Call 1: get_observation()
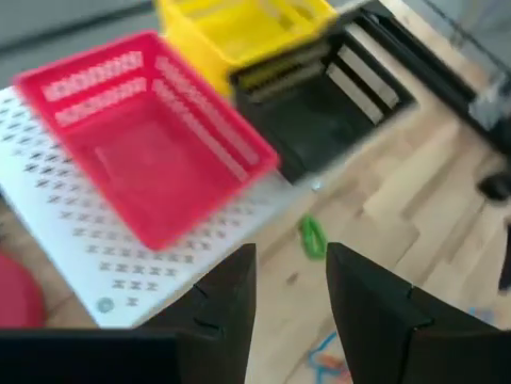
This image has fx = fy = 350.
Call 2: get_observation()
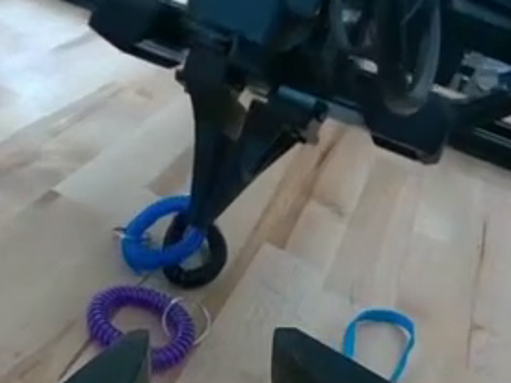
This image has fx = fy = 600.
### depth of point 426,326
About 36.4 cm.

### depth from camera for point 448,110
It's about 28.5 cm away.

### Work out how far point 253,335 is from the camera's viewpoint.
Looks like 31.2 cm.

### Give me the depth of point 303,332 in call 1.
38.6 cm from the camera.

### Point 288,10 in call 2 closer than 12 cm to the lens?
No

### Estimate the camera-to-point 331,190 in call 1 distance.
48.5 cm, roughly.

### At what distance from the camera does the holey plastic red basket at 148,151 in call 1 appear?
That's 29.2 cm.

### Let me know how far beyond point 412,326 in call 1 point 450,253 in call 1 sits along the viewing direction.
Close to 42.3 cm.

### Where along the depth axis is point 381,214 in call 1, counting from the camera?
That's 48.6 cm.

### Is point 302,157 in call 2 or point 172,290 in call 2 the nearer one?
Point 172,290 in call 2 is closer to the camera.

